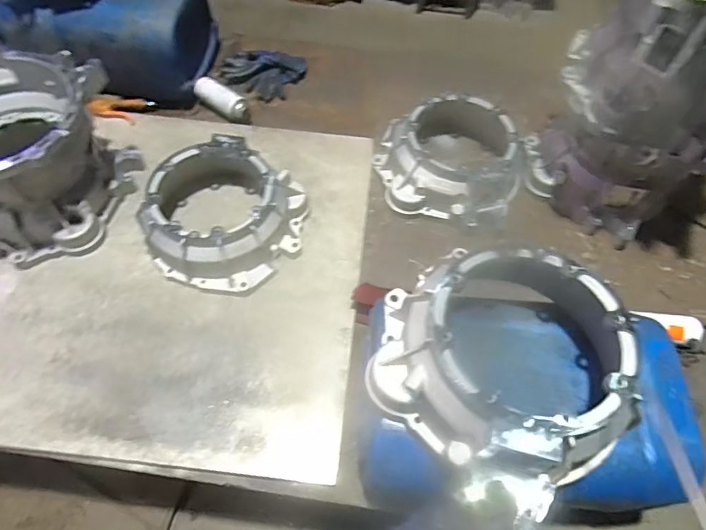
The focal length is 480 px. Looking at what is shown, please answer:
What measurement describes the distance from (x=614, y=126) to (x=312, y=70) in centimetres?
78.7

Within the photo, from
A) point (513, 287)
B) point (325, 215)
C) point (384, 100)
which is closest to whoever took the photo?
point (513, 287)

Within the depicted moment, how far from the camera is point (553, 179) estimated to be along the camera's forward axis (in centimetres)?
103.1

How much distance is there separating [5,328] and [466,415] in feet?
2.821

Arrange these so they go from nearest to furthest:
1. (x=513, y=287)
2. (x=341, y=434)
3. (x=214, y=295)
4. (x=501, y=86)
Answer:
(x=513, y=287), (x=341, y=434), (x=214, y=295), (x=501, y=86)

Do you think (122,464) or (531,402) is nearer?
(531,402)

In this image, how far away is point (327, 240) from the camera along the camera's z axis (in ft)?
3.326

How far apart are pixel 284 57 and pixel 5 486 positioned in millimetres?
1255

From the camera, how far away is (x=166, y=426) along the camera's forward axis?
816mm

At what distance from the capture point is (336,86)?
1.254m

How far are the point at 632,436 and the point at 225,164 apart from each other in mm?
882

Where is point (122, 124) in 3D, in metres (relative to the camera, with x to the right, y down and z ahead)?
(-0.536, -0.326, 1.110)

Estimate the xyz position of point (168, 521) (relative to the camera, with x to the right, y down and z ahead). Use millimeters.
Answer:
(-434, 606, 1120)

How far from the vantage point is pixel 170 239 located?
89.0 centimetres

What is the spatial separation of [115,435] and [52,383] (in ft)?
0.541

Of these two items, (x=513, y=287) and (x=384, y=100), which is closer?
(x=513, y=287)

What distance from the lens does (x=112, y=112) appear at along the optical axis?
44.35 inches

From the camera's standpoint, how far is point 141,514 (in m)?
1.122

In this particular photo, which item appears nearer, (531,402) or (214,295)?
(531,402)

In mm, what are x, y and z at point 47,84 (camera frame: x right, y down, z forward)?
(-565, -333, 883)

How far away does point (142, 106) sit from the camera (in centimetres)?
119.2

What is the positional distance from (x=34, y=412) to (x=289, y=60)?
96.3cm

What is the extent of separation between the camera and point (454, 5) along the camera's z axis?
2.036 meters
